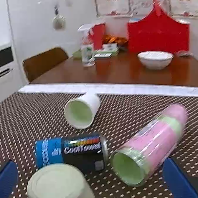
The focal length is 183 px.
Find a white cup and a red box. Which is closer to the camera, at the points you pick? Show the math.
White cup: pixel (81, 110), depth ≈ 43.1 cm
Red box: pixel (158, 33), depth ≈ 102.7 cm
Depths: 43.1 < 102.7
Answer: white cup
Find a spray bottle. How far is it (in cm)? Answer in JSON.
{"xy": [87, 52], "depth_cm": 90.8}
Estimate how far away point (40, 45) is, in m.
1.520
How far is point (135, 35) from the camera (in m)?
1.094
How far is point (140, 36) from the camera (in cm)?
108.1
